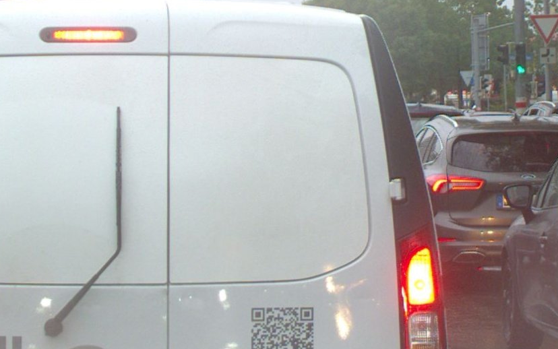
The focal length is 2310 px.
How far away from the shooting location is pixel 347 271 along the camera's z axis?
217 inches

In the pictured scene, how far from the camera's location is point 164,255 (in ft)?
17.9

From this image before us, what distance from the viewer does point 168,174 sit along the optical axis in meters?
5.48

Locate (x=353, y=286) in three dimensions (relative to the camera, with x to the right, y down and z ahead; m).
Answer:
(0.18, 0.27, 5.52)

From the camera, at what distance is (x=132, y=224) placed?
216 inches

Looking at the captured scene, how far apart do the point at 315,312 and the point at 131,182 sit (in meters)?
0.53

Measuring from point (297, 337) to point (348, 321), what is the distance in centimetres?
13

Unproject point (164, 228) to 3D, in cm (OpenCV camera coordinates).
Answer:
(-27, 13, 547)

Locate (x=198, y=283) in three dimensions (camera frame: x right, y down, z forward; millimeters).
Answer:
(-191, 258, 5484)

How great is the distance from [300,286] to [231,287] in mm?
167

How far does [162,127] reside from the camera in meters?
5.50

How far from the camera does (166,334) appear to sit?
5.47m

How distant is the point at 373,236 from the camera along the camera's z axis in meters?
5.52

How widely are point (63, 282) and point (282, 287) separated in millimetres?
520

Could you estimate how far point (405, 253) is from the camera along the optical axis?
18.2 ft

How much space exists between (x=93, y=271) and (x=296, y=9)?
0.79 metres

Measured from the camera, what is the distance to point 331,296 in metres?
5.54
